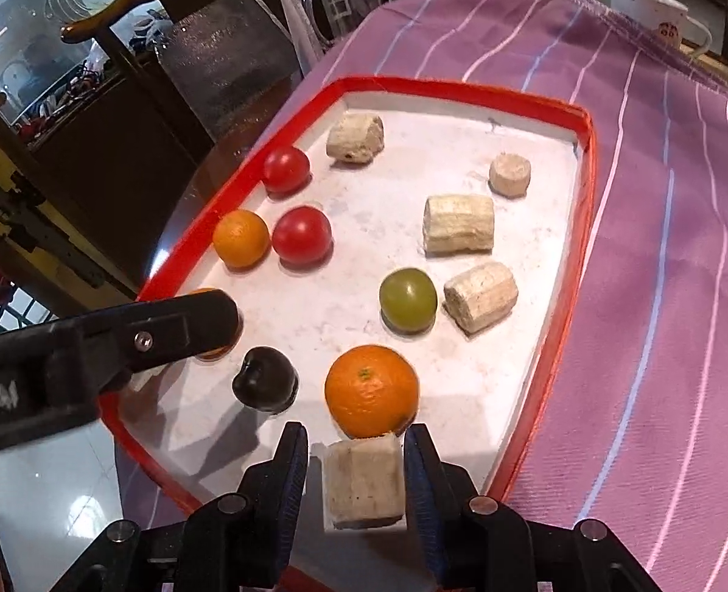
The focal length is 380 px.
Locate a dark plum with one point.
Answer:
(265,379)

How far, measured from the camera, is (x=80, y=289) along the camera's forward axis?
93.4 cm

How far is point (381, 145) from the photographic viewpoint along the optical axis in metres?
0.245

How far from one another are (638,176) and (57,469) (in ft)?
6.156

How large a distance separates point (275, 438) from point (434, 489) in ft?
0.312

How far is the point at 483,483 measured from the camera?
0.410ft

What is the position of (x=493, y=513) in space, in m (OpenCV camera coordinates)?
(0.029, 0.046, 0.068)

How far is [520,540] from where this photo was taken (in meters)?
0.059

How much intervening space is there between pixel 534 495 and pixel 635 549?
0.054 m

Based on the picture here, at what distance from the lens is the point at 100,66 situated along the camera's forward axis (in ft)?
2.430

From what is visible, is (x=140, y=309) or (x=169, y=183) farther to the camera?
(x=169, y=183)

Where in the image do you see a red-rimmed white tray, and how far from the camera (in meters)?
(584, 203), 0.161 meters

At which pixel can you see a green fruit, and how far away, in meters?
(408, 300), 0.155 meters

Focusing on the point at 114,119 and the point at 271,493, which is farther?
the point at 114,119

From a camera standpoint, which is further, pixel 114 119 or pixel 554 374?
pixel 114 119

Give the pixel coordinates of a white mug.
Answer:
(657, 17)

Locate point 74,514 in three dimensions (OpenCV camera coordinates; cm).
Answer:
(-112.3, 80.9, 92.9)

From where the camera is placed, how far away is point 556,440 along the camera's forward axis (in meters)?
0.127

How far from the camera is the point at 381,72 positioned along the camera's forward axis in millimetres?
290

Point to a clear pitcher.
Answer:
[340,2]

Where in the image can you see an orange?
(372, 391)

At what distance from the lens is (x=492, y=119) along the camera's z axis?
24.2cm

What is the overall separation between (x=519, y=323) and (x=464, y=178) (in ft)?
0.336
